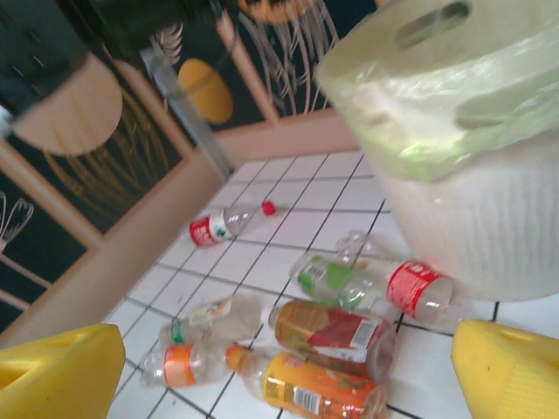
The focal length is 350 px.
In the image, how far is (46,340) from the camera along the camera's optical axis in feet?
0.259

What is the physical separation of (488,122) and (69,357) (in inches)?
10.70

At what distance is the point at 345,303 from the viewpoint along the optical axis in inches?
17.13

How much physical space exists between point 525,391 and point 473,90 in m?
0.212

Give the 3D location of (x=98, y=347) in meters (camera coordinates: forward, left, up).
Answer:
(0.082, 0.043, -0.032)

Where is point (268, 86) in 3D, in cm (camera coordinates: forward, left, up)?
(79.9, 2.5, 29.3)

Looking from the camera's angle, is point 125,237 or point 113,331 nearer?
point 113,331

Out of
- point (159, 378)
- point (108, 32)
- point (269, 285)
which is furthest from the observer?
point (269, 285)

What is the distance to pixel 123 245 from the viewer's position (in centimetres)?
85.1

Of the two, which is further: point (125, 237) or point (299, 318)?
point (125, 237)

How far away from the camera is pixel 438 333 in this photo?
0.404 metres

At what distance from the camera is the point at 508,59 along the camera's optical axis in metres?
0.210

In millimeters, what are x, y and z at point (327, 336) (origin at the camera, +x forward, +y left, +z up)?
(392, -55, -140)

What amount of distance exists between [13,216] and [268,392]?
0.631 m

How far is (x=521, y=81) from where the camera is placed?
0.696ft

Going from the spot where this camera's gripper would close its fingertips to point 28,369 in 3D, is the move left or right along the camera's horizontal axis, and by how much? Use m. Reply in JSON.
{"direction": "left", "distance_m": 0.052}

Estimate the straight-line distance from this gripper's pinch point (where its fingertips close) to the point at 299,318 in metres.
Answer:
0.352

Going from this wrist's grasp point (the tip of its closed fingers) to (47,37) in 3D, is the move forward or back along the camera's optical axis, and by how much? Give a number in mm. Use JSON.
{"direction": "forward", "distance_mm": 107}

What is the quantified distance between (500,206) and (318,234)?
1.193 feet

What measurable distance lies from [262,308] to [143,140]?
1.895 ft

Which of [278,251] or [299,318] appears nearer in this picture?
[299,318]

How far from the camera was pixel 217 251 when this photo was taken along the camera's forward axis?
2.439 ft

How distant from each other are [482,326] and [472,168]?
22.6 centimetres

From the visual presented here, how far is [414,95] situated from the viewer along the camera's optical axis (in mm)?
246

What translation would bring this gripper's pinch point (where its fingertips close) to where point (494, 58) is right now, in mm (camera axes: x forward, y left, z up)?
(120, -132, 131)

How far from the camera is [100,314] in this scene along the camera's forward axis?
0.805 meters

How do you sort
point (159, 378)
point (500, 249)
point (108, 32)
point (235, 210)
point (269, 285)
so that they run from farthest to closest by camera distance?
1. point (235, 210)
2. point (269, 285)
3. point (159, 378)
4. point (500, 249)
5. point (108, 32)
